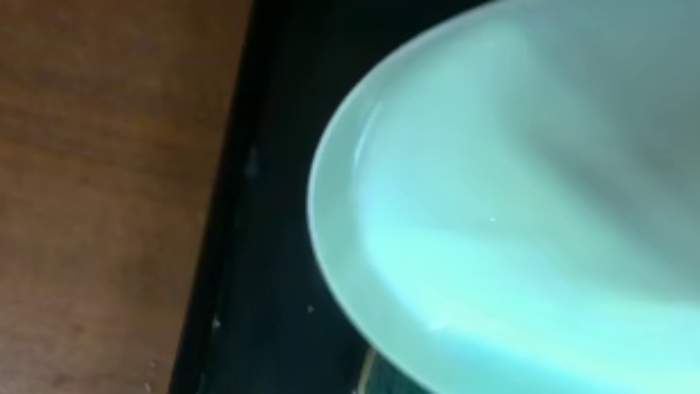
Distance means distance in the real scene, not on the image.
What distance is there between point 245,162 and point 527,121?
158 millimetres

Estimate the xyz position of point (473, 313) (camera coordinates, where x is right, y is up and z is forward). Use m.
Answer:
(0.041, -0.039, 0.242)

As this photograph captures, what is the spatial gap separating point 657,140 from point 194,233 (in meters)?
0.200

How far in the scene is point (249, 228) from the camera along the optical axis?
0.316 m

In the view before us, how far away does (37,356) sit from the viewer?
316 millimetres

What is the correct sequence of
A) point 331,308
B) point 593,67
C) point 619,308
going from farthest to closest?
point 331,308 → point 619,308 → point 593,67

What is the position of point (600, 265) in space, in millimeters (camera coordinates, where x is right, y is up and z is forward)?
(74, -20, 214)

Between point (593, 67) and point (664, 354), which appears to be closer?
point (593, 67)

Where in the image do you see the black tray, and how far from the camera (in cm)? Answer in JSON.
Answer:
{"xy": [242, 319], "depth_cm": 31.4}

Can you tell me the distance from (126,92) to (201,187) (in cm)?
5.1

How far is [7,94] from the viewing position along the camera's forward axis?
1.066ft

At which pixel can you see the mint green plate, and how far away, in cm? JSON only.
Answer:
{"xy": [680, 226], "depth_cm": 19.7}

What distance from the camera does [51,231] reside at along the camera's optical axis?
32.0 centimetres

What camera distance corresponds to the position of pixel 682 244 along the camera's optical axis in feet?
0.659

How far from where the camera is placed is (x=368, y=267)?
0.783 ft

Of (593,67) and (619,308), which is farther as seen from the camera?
(619,308)

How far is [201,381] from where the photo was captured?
31.1 centimetres

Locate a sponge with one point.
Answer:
[400, 388]

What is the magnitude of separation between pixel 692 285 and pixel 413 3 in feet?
0.568

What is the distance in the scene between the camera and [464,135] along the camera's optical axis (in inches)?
7.74
